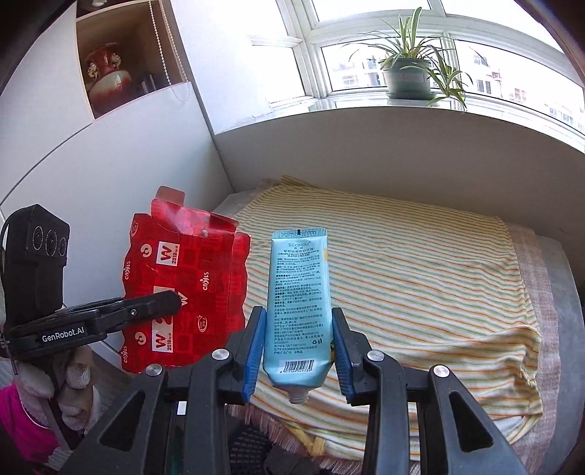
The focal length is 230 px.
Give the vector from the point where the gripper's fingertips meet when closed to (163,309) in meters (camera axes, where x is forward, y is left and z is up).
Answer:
(0.013, 0.097, -0.004)

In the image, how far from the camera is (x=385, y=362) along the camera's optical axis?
0.067m

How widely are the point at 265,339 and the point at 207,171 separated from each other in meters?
0.627

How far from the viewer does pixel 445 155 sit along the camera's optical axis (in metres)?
0.298

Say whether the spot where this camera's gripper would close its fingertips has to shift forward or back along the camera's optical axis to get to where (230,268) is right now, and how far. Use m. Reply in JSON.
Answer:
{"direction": "forward", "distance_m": 0.050}

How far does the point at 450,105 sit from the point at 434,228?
23.6cm

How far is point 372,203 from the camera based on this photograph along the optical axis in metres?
0.392

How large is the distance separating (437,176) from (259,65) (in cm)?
73.8

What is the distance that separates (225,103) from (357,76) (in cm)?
75.0

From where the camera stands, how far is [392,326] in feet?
0.683

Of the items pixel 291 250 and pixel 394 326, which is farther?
pixel 394 326

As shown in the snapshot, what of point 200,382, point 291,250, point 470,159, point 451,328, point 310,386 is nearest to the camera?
point 200,382

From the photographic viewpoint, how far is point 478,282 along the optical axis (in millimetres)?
208

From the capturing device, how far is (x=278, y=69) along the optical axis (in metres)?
0.787

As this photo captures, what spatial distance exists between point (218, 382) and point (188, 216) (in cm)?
14.1

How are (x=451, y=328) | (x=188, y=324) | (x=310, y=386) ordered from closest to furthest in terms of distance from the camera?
(x=310, y=386) → (x=188, y=324) → (x=451, y=328)

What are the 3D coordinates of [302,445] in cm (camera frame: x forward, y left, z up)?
(14.6, -0.8, -17.1)

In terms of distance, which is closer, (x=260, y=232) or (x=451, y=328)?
(x=451, y=328)

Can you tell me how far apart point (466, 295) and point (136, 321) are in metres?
0.322

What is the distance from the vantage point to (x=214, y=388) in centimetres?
5.6

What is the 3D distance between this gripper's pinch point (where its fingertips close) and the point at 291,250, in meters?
0.039

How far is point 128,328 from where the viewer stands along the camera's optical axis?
0.427 feet

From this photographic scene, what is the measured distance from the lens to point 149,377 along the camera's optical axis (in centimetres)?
5.5

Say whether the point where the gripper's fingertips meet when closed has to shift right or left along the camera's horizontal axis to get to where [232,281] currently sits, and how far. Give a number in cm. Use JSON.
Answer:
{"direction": "left", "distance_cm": 5.2}

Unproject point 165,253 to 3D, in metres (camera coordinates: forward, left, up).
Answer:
(0.152, 0.099, 0.000)

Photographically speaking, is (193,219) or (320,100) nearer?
(193,219)

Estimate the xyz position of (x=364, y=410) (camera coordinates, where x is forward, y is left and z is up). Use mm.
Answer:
(149, -59, -132)
